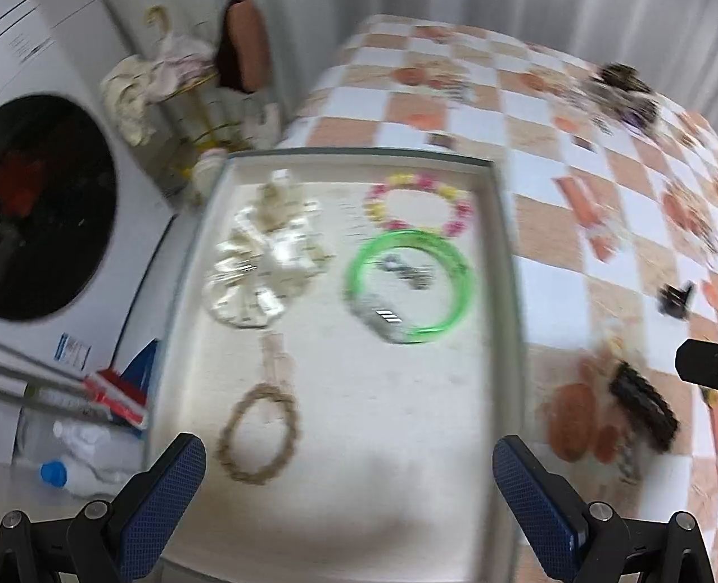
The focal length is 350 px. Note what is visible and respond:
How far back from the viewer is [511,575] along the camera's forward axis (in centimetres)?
12.2

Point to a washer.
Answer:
(25,206)

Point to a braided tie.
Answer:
(261,437)

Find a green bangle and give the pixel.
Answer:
(410, 285)

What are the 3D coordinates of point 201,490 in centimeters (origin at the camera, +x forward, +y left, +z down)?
(17.3, 9.9, 12.1)

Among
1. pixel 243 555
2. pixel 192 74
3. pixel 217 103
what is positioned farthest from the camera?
pixel 217 103

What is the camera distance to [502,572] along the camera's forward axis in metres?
0.13

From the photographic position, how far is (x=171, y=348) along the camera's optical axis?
18.9 cm

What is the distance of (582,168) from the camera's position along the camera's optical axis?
0.955 ft

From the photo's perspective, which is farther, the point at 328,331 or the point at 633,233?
the point at 633,233

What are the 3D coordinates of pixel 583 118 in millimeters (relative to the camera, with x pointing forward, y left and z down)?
(337, -286, -234)

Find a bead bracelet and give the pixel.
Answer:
[421,206]

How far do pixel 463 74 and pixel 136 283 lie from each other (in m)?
0.96

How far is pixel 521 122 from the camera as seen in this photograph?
323mm

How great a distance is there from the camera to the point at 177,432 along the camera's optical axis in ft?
0.62

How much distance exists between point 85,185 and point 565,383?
3.057 ft

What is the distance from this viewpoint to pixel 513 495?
0.08 metres

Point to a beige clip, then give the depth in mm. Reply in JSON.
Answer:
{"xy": [278, 353], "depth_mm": 211}

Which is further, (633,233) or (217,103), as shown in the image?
(217,103)

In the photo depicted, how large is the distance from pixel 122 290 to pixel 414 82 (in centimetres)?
87.7

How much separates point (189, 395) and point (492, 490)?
0.20m

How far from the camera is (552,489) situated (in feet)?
0.22

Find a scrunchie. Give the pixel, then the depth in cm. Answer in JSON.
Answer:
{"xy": [261, 268], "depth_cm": 20.3}
